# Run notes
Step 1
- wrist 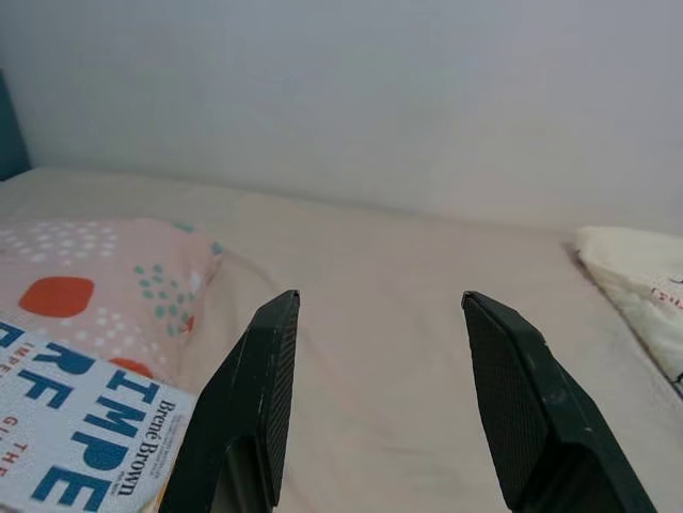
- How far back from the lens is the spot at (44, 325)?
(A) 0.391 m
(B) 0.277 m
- A
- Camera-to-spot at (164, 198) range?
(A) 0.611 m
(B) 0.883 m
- B
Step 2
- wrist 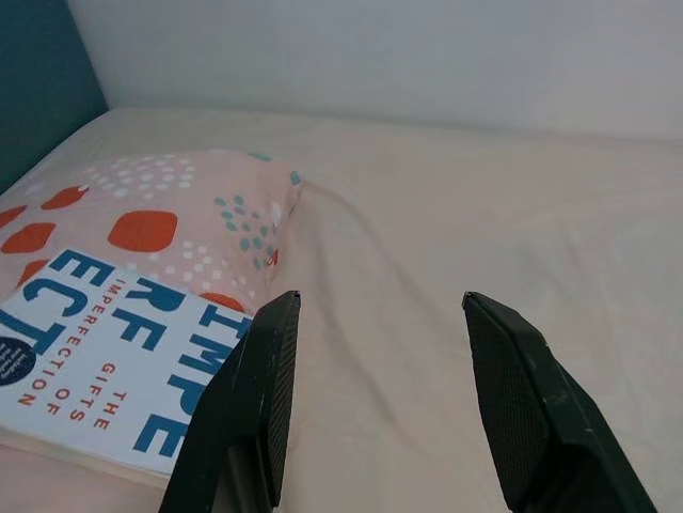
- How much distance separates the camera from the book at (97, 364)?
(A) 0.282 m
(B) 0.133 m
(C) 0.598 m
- A
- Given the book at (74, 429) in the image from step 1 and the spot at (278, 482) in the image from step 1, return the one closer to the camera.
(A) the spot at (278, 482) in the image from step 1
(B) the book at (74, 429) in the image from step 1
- A
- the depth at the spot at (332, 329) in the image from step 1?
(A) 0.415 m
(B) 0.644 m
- B
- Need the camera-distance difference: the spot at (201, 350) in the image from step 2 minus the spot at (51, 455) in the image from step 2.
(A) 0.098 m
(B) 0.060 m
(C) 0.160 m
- B
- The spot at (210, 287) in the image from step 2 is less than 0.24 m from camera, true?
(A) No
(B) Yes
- A
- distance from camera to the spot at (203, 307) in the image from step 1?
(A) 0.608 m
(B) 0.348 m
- A
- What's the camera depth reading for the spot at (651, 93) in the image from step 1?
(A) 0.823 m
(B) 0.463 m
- A
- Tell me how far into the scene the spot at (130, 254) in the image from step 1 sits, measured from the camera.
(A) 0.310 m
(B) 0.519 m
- B
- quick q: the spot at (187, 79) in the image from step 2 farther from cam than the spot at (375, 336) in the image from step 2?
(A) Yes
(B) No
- A
